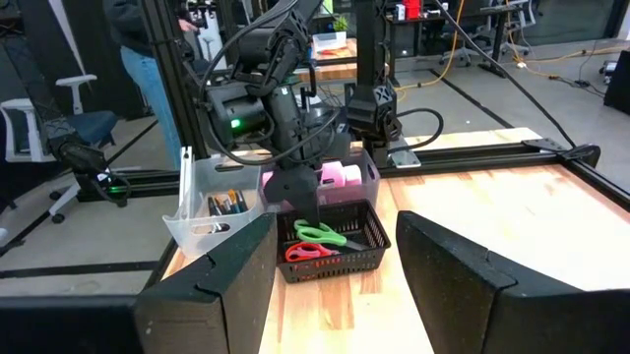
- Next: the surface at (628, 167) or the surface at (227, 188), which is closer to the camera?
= surface at (227, 188)
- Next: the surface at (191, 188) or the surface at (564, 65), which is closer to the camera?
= surface at (191, 188)
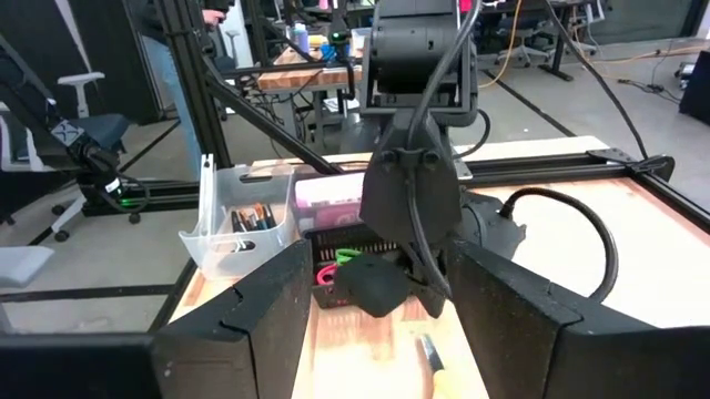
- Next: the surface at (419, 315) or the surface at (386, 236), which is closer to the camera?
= surface at (386, 236)
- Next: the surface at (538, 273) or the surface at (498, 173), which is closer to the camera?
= surface at (538, 273)
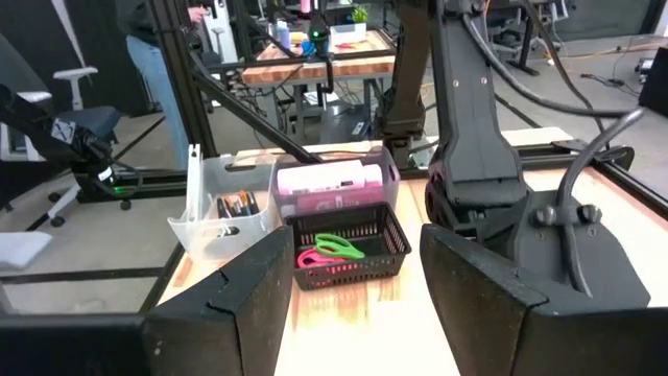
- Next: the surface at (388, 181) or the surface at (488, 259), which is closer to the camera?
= surface at (488, 259)
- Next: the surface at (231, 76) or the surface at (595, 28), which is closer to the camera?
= surface at (231, 76)
